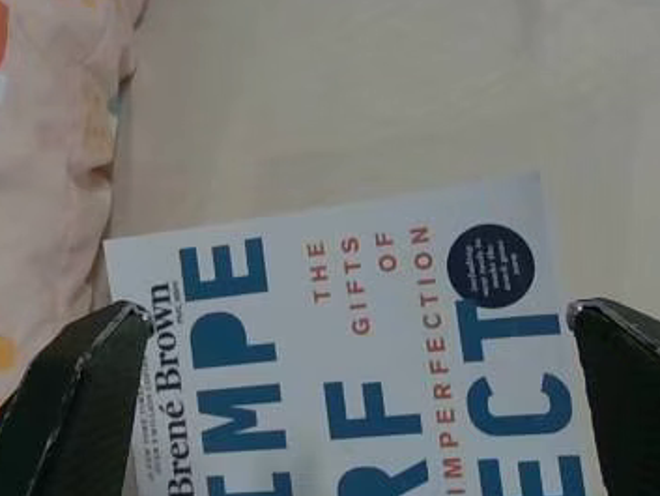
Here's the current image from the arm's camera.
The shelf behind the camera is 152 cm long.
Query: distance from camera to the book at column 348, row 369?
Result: about 33.6 centimetres
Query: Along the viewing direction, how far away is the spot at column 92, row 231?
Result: about 39.6 centimetres
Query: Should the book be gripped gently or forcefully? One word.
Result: Gently
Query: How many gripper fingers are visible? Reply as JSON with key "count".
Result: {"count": 2}
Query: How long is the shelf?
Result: The shelf is 152 cm long.
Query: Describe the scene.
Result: A paperback-looking book with a white cover and large blue letters lies on a plain, pale surface between two dark gripper fingers. Pinkish fabric with yellow and orange spots is bunched up along the left side.
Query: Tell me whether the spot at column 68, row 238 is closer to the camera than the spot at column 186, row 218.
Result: yep
